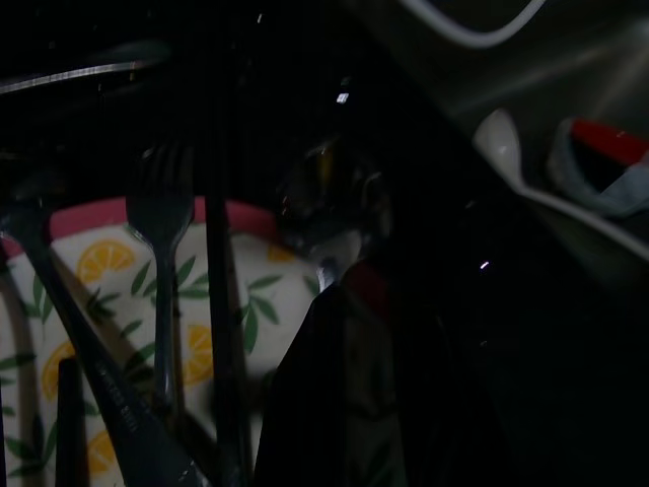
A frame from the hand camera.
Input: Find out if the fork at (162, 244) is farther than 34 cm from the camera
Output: no
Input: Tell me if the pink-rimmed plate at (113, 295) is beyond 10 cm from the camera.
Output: yes
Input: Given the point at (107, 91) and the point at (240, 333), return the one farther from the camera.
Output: the point at (107, 91)
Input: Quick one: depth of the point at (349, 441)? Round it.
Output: 9 cm
